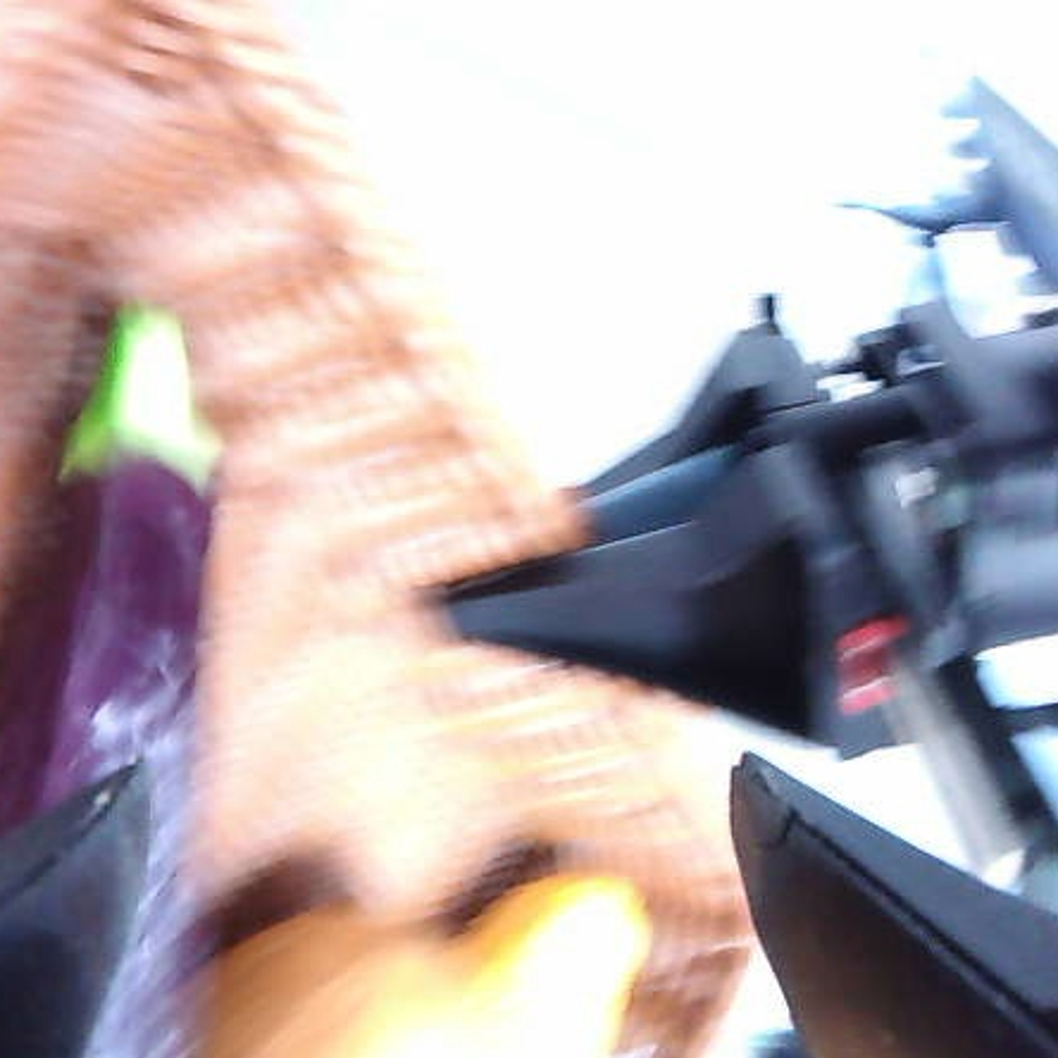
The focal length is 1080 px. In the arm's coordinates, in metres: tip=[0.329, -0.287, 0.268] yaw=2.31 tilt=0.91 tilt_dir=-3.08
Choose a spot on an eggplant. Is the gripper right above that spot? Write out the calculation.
Eggplant: pixel (115, 620)
Where the gripper would land: (191, 829)
Error right in the picture ≈ -0.016 m
Error up in the picture ≈ 0.035 m
Picture right, in the arm's axes = (cos(yaw), sin(yaw)) = (cos(2.31), sin(2.31)) = (-0.674, 0.739)
Picture up, in the arm's axes = (-sin(yaw), cos(yaw)) = (-0.739, -0.674)
Move = error right × picture right + error up × picture up = -0.016 × (-0.674, 0.739) + 0.035 × (-0.739, -0.674) = (-0.015, -0.035) m
Goal = tip + move = (0.329, -0.287) + (-0.015, -0.035) = (0.314, -0.322) m
Distance to move = √((-0.015)² + (-0.035)²) = 0.038 m
Lined up (within 0.02 m)? 0.038 ≥ 0.02, so no
